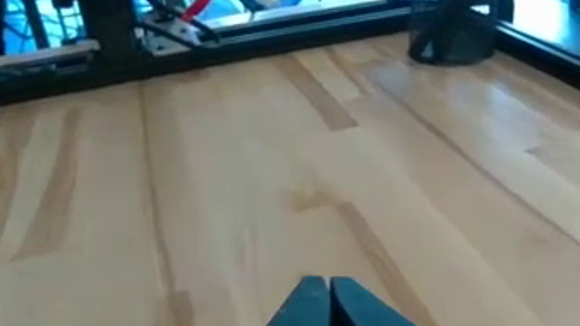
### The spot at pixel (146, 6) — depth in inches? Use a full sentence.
In camera coordinates, the spot at pixel (146, 6) has a depth of 24.3in.

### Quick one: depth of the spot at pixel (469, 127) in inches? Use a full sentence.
The spot at pixel (469, 127) has a depth from the camera of 16.6in.

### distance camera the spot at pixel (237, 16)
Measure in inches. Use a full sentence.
From where the picture was taken, the spot at pixel (237, 16) is about 27.1in away.

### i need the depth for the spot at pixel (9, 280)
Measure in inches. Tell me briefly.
The camera depth at the spot at pixel (9, 280) is 12.2in.

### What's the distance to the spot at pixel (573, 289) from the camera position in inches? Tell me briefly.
The spot at pixel (573, 289) is at a depth of 10.4in.

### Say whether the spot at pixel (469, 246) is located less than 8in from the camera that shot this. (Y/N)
N

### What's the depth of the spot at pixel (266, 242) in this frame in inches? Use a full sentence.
The spot at pixel (266, 242) has a depth from the camera of 12.6in.

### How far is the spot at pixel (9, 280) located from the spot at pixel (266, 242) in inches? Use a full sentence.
The distance separating the spot at pixel (9, 280) and the spot at pixel (266, 242) is roughly 5.8in.

